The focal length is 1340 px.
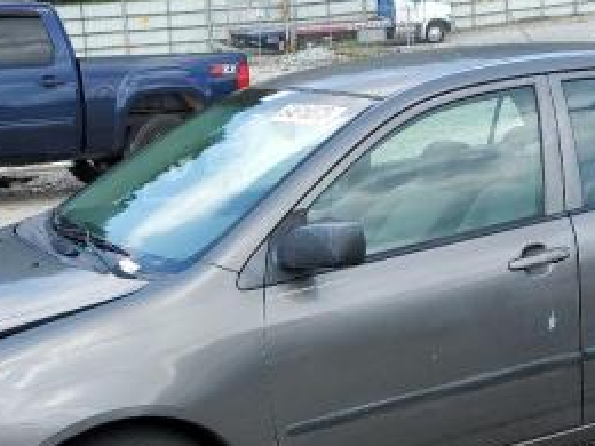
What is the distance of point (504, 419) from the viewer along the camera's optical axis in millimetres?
4295

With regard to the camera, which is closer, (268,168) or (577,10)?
(268,168)

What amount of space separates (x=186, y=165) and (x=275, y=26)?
3469 centimetres

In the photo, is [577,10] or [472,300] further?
[577,10]

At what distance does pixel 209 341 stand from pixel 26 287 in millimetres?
629

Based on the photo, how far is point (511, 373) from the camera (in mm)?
4274

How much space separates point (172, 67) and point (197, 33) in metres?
28.8

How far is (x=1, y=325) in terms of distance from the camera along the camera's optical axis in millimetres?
3766

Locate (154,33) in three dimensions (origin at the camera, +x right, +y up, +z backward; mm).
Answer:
(-4159, 5499, -39789)

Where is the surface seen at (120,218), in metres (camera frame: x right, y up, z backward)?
(-0.60, 0.01, -4.55)

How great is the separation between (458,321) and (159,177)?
3.99ft

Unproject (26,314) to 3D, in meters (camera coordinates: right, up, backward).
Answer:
(-0.77, -0.26, -3.82)

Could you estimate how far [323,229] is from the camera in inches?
152

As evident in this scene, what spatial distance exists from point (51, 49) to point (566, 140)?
8060 mm

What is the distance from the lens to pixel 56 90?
11.8 meters

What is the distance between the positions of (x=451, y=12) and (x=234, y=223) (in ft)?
138

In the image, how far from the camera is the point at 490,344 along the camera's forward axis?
13.9ft

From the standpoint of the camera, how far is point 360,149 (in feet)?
13.7

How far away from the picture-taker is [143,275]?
4006mm

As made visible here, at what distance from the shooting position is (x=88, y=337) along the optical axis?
12.1 feet
